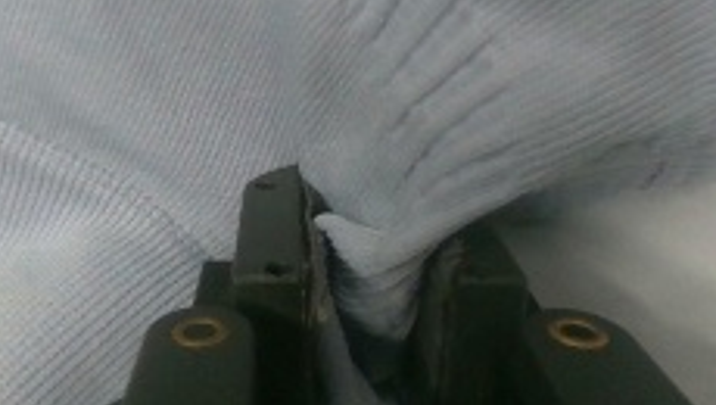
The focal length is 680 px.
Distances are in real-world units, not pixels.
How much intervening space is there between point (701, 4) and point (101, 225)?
0.079m

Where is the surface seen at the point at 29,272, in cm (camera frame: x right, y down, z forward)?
(-4.6, 1.0, 9.1)

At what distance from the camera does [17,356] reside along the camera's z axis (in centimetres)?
8.5

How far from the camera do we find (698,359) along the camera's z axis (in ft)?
0.344

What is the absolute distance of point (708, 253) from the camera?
0.109 meters

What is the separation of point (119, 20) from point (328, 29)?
1.23 inches

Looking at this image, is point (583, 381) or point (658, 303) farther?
point (658, 303)

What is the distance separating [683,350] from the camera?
0.106 m

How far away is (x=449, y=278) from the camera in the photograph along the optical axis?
0.242 ft

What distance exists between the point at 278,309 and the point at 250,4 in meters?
0.042

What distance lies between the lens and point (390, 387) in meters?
0.087

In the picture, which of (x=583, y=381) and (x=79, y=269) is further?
(x=79, y=269)

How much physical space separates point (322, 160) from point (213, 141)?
0.016 m

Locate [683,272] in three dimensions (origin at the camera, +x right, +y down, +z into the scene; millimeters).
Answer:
(49, 11, 109)

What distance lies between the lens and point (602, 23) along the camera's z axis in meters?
0.078

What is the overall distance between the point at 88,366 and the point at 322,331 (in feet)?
0.108

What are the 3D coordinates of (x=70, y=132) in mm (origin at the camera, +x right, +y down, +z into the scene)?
(-42, -10, 94)

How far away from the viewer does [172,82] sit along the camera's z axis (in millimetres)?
93

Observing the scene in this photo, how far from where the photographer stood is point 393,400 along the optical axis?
0.288 ft

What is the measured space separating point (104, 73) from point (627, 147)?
69mm
